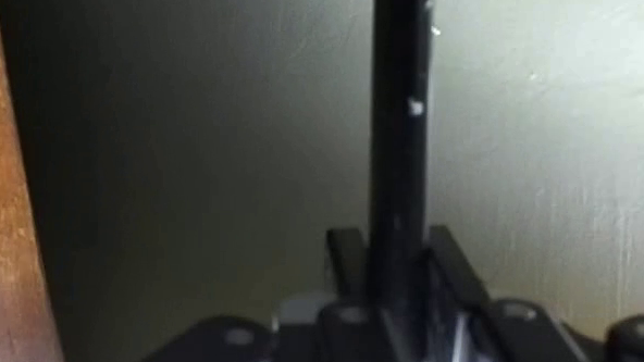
How distant is the point at 460,236 from the thin black stem at 406,13? Report lengths in inches.
11.8
Work out whether the thin black stem at 406,13 or the point at 146,35 is the more distant one.
point at 146,35
Need depth of the point at 516,111 from the camera. Report lengths in inches.
15.9
Which object lies further away from the lens, the point at 97,342 or the point at 483,221?
point at 97,342
Of the two, the point at 152,98 and the point at 407,190, which is closest to the camera?
point at 407,190
Does the point at 460,236 sit beyond the 7 in mark from the camera? Reply YES or NO.
YES.
What is the true 3D distance from the point at 152,98 to the point at 146,35? Report lengths in inches.
1.8
